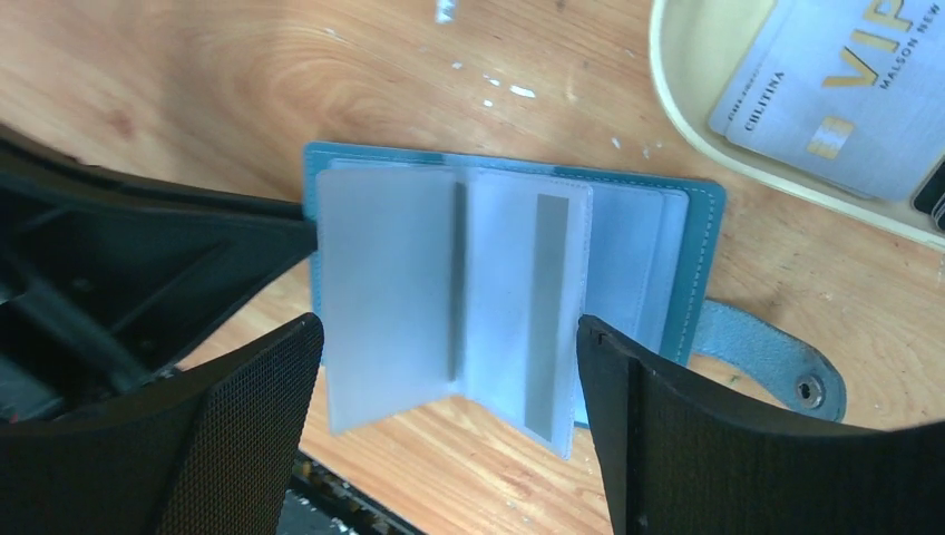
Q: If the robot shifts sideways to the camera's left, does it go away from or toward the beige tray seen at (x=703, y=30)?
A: away from
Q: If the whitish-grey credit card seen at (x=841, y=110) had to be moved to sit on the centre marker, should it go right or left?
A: left
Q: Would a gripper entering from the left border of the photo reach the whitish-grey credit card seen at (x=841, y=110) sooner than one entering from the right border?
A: no
